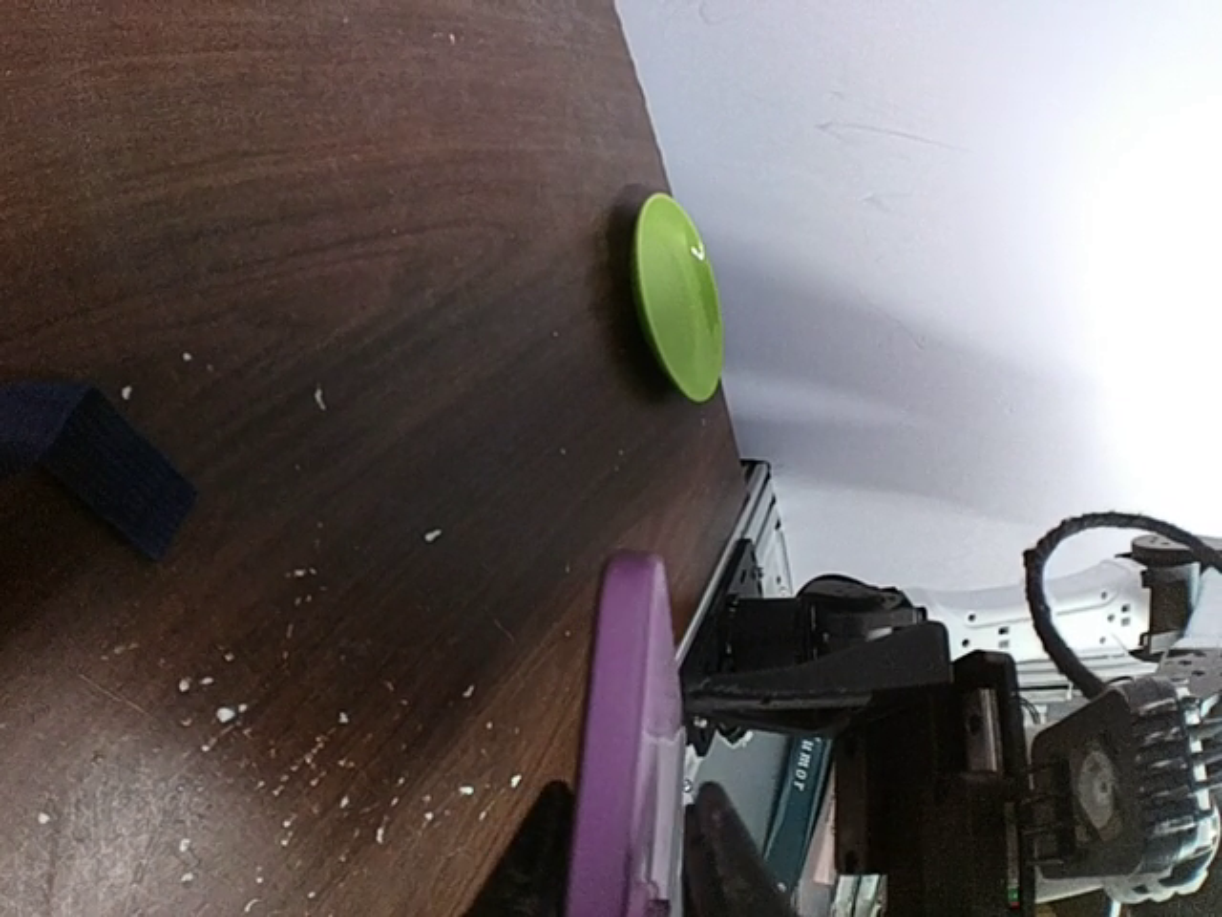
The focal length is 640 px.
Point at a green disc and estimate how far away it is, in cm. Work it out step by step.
Pixel: (682, 295)
Opposite edges: (651, 194), (703, 401)
Apparent size = sqrt((703 - 651)^2 + (401 - 194)^2) = 213 px
True size: about 15.1 cm
Depth = focal length * true size / apparent size = 640 * 15.1 / 213 = 45.4 cm
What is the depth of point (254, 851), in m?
0.145
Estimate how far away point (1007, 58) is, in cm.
39.2
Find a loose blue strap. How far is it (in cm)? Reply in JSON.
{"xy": [96, 469], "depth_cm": 11.9}
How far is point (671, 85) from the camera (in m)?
0.510
